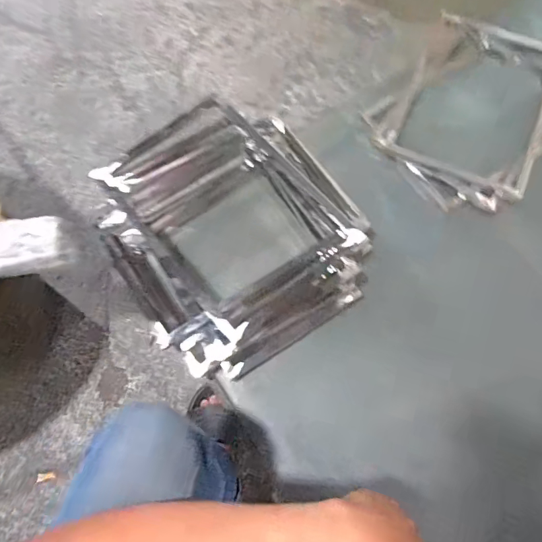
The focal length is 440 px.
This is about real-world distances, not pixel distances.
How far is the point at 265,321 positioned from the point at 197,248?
0.227m

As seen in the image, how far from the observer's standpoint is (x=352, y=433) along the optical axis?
29.19 inches

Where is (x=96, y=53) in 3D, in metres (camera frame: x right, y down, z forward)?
(-0.469, -0.584, 1.201)

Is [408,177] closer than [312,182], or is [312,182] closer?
[312,182]

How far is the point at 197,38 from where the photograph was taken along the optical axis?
48.38 inches

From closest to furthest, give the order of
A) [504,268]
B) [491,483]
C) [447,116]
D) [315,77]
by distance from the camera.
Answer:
[491,483] < [504,268] < [447,116] < [315,77]

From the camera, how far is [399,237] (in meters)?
0.816

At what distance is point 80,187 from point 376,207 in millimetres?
710

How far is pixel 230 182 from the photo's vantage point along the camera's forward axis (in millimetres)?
799

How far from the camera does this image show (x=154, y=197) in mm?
748

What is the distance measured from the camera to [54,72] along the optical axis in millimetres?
1190

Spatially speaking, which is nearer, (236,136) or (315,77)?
(236,136)

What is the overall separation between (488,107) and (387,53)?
50.3 cm

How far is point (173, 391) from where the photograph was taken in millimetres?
898

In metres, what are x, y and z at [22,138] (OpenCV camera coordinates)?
(-0.637, -0.338, 1.128)

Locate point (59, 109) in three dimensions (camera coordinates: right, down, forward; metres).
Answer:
(-0.556, -0.421, 1.163)

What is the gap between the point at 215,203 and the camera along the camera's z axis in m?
0.797

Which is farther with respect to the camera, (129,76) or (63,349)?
(129,76)

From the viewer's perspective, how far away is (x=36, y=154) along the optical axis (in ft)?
3.596

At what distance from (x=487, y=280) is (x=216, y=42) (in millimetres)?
948

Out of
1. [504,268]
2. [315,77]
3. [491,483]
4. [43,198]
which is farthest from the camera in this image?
[315,77]

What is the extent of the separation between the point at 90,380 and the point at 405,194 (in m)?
0.737

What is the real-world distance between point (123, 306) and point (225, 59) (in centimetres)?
72.9
